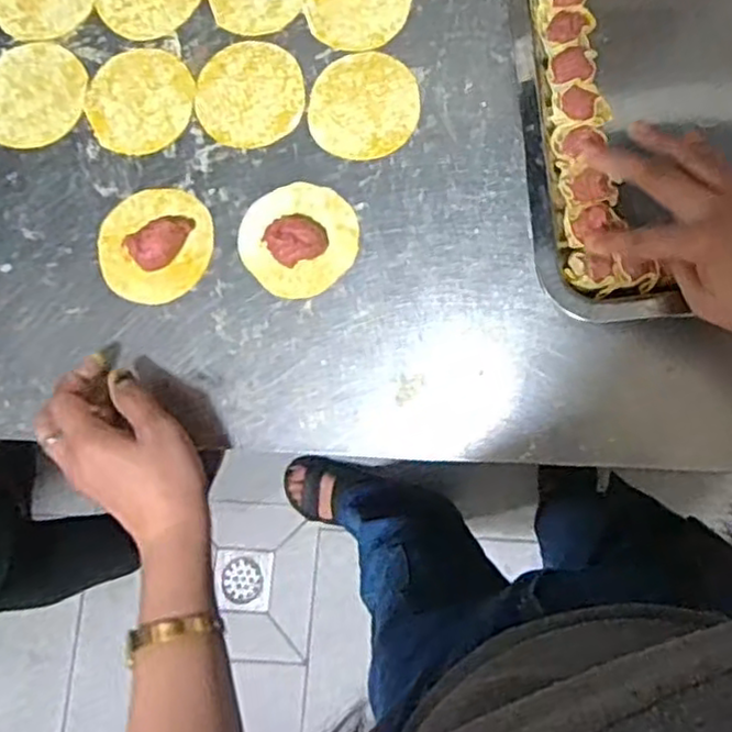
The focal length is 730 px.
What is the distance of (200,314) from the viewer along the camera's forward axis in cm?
54.2

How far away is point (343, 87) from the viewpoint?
0.531m

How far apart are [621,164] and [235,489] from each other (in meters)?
1.074

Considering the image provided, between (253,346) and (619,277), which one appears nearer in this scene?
(619,277)

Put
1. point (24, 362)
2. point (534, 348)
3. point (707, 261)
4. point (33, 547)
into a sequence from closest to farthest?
1. point (707, 261)
2. point (534, 348)
3. point (24, 362)
4. point (33, 547)

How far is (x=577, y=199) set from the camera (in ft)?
1.534

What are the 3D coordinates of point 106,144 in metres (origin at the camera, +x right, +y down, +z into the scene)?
(-0.192, -0.170, 0.562)

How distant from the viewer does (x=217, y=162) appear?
54.9cm

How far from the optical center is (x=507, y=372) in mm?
502

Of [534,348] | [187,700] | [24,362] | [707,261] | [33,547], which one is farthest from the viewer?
[33,547]

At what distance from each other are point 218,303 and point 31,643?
42.68 inches

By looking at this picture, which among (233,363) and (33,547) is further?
(33,547)

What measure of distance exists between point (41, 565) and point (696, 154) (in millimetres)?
911

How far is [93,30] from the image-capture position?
0.568 meters

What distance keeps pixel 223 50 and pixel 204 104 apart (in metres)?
0.046

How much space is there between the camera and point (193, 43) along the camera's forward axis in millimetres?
554

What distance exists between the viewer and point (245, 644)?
1371 millimetres

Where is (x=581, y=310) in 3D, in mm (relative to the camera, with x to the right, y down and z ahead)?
(137, -36, 449)

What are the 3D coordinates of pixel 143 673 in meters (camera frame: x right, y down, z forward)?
(-0.111, 0.154, 0.439)

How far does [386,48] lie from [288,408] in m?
0.273

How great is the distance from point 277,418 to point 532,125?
0.859 ft

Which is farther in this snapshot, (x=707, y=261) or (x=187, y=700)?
(x=187, y=700)

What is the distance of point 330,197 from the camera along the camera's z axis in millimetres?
530
